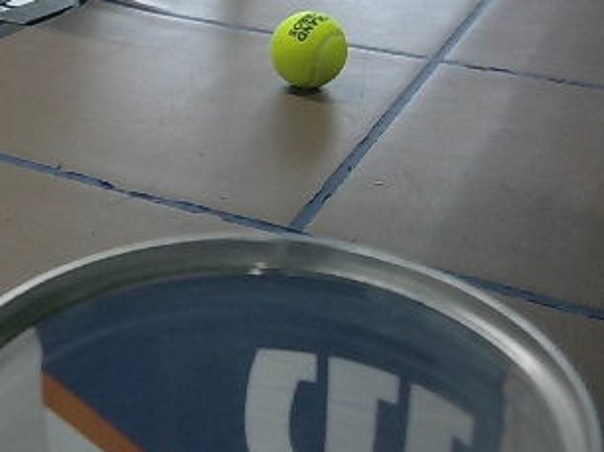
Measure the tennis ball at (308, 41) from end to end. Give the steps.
Actual size: about 6.7 cm
Opposite edges: (308, 10), (308, 87)
Size in the image = 87 - 10 = 77 px
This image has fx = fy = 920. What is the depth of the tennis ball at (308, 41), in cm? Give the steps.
Depth = focal length * actual size / size in the image = 920 * 6.7 / 77 = 80.1 cm
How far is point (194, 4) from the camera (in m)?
1.07
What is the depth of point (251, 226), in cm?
58.3
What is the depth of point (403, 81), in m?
0.84
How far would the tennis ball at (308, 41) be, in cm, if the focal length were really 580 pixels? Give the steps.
Depth = focal length * actual size / size in the image = 580 * 6.7 / 77 = 50.5 cm
